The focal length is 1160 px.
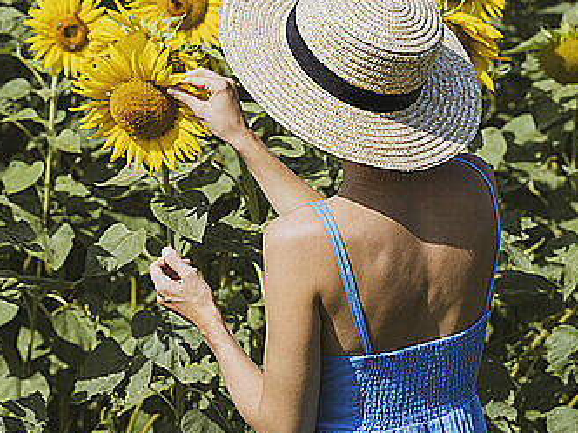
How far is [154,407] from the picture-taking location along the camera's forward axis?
304 cm

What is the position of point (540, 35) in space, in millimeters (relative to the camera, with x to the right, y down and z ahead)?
(666, -480, 3092)

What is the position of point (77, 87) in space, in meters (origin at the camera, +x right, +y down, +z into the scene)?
(-0.46, -0.28, 2.51)

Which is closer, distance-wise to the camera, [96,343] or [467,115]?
[467,115]

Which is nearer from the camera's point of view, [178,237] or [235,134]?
[235,134]

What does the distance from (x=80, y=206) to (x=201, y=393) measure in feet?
2.05

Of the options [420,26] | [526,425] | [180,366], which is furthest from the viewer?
[526,425]

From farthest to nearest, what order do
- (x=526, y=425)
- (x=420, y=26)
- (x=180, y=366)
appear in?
(x=526, y=425) > (x=180, y=366) > (x=420, y=26)

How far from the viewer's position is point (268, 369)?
191cm

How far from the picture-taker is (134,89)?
245 centimetres

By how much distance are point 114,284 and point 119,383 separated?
1.56 ft

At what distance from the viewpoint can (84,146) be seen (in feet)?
10.6

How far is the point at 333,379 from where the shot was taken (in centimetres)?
199

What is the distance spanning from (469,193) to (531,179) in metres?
1.36

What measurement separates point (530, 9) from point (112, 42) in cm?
197

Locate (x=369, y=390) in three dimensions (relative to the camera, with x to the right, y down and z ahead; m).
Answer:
(0.14, 0.30, 2.01)

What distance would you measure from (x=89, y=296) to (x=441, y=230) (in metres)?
1.25

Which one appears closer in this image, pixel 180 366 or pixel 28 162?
pixel 180 366

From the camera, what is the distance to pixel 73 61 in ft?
9.30

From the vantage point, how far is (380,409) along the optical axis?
2.04 metres

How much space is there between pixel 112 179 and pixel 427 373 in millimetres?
1021

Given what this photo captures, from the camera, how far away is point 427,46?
1843 millimetres

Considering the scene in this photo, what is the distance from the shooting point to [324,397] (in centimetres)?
202
